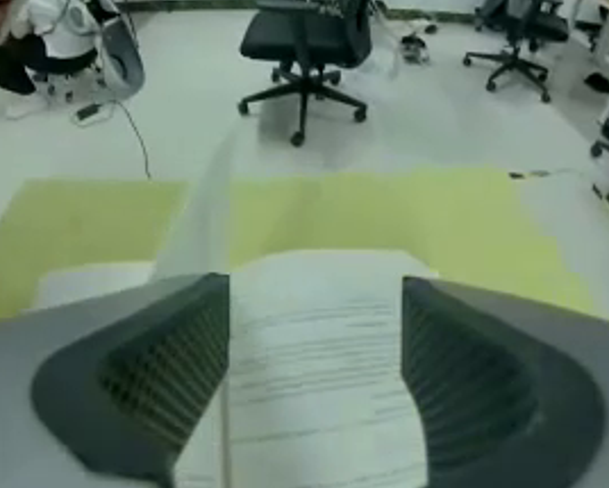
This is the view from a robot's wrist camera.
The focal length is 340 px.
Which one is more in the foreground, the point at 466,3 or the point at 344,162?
the point at 344,162
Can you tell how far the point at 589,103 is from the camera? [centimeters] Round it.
187 centimeters
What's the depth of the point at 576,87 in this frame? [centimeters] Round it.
200 centimeters
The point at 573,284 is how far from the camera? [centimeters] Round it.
33 centimeters
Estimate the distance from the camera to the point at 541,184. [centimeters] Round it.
143 centimeters
